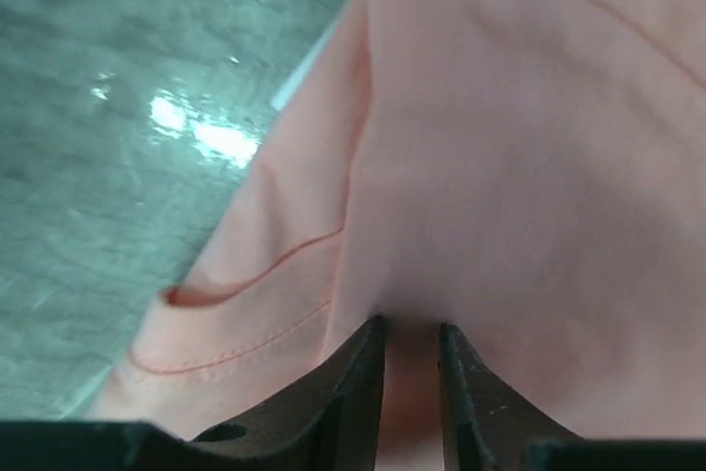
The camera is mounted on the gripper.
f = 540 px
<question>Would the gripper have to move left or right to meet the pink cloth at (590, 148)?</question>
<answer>right</answer>
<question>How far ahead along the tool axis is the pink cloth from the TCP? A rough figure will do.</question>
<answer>approx. 27 millimetres</answer>
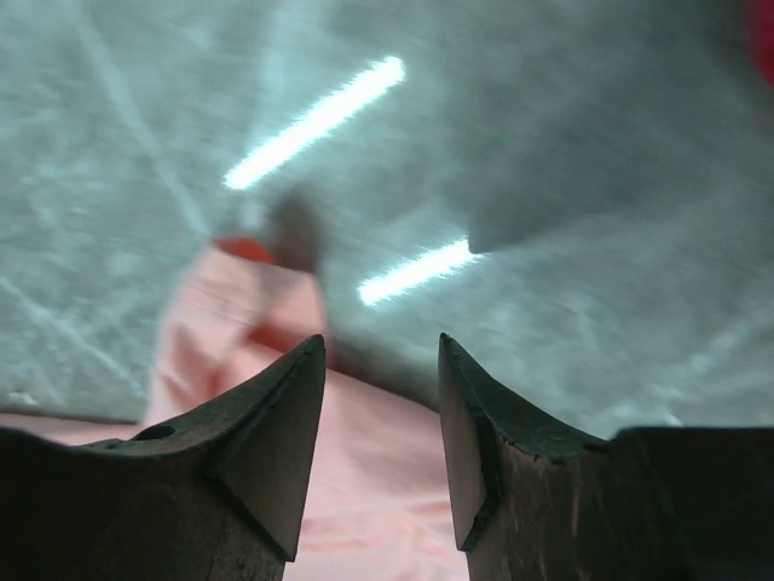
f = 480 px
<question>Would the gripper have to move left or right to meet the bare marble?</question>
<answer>right</answer>
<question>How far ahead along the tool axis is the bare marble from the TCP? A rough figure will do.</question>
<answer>approx. 45 millimetres</answer>
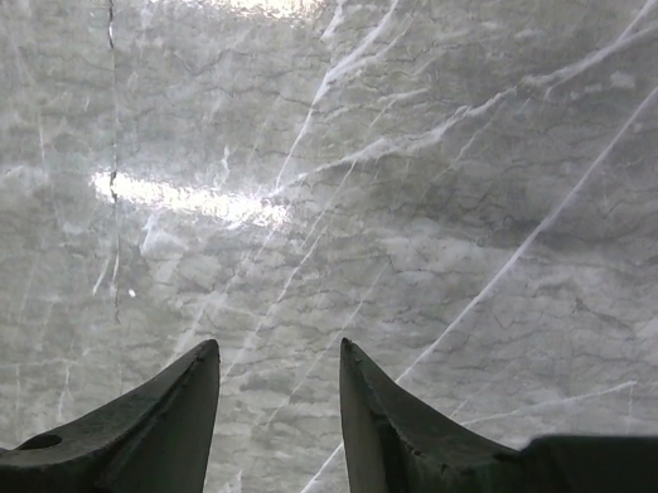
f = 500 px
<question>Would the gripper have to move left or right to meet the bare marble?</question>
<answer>right</answer>
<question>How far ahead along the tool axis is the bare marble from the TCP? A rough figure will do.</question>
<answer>approx. 86 millimetres</answer>
